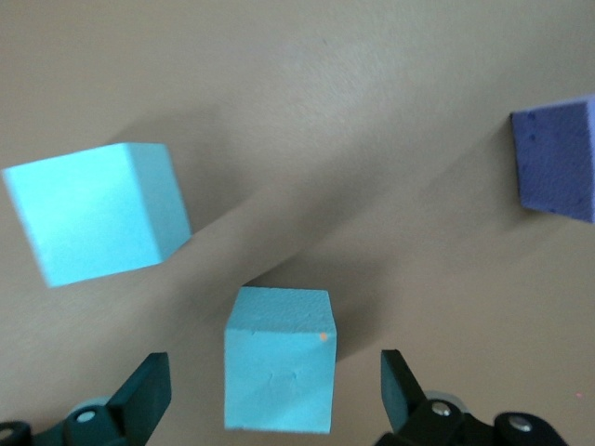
Operator: Which way should the cyan block near (x=102, y=211) be pushed to move it toward the nearest side edge of the photo, left or right?
Robot: left
Operator: Suppose a robot labels objects in order along a horizontal pass, and the cube near (x=554, y=134) gets a later label than the cyan block near (x=102, y=211). Did it start at the left or right?
Robot: left
Operator: Someone who gets it right says the cube near (x=554, y=134) is on which side of the gripper in the camera view, right or left?
Robot: right
